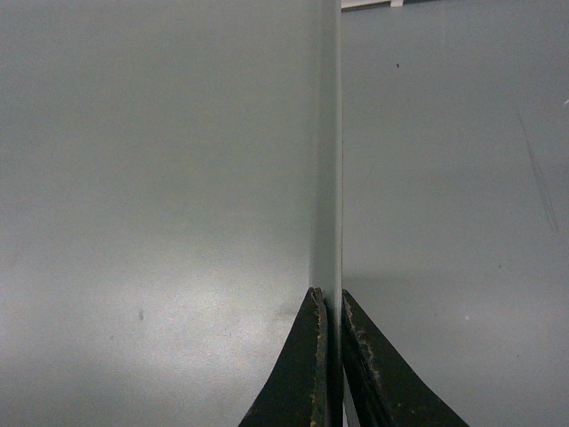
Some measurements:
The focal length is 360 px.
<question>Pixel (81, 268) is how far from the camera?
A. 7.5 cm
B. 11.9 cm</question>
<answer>B</answer>
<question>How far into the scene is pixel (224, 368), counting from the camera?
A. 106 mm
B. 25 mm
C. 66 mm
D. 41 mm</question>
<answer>A</answer>
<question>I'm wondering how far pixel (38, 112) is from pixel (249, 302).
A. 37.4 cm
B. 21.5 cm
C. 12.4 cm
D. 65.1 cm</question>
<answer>C</answer>
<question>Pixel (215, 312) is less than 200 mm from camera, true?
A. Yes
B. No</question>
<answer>A</answer>
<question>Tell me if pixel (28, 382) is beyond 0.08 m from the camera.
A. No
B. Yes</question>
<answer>B</answer>
